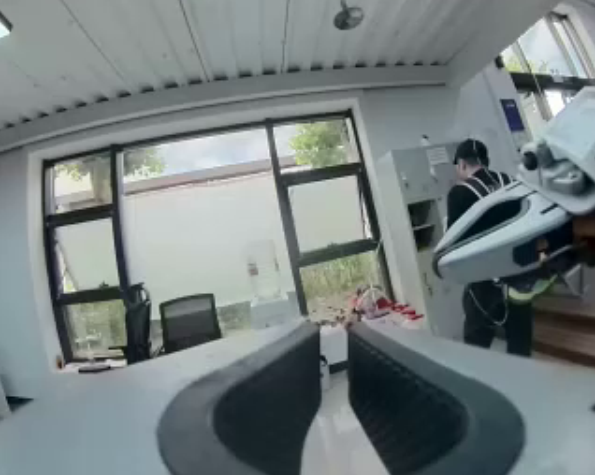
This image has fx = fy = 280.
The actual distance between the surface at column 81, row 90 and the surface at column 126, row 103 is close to 44 cm.
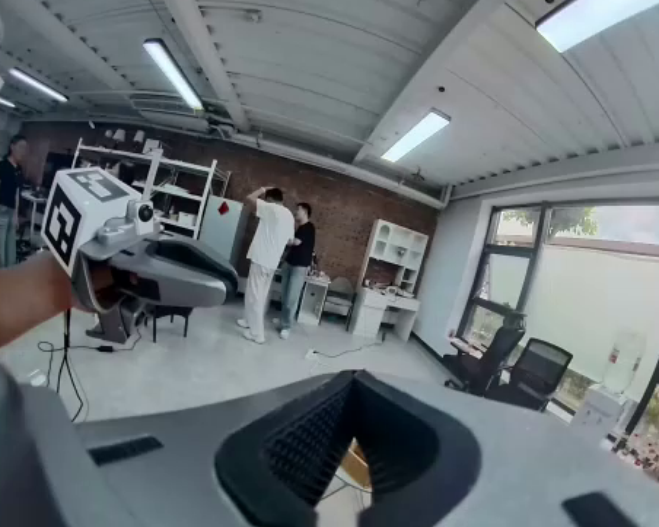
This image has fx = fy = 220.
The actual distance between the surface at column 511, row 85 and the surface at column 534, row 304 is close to 235 cm.
